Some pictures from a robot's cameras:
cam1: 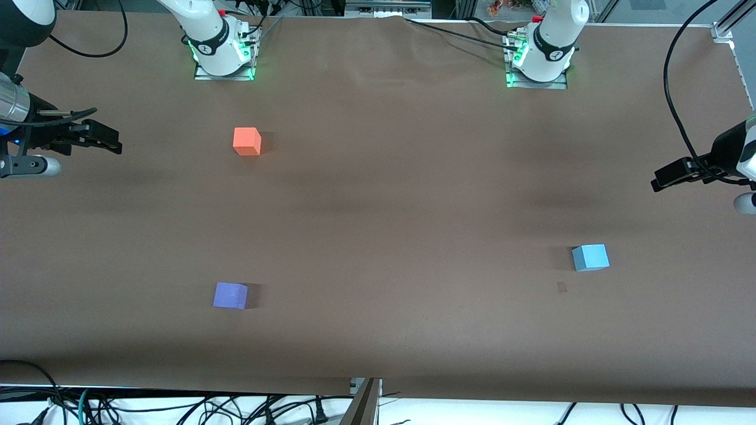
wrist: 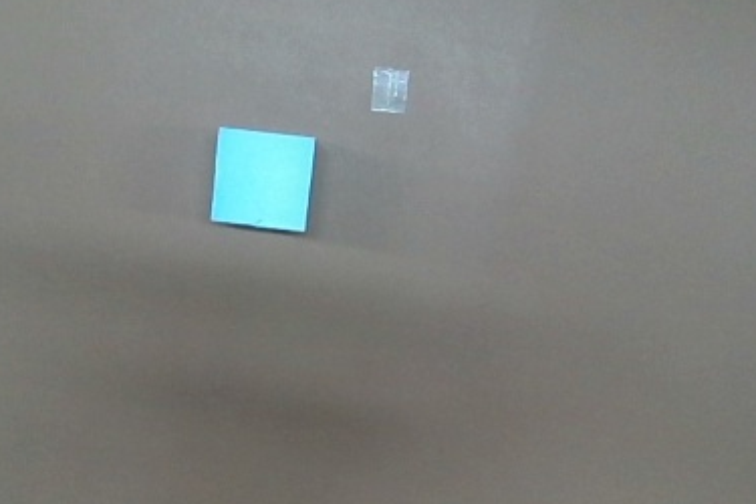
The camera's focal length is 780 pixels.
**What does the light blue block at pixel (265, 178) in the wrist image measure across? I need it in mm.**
66 mm

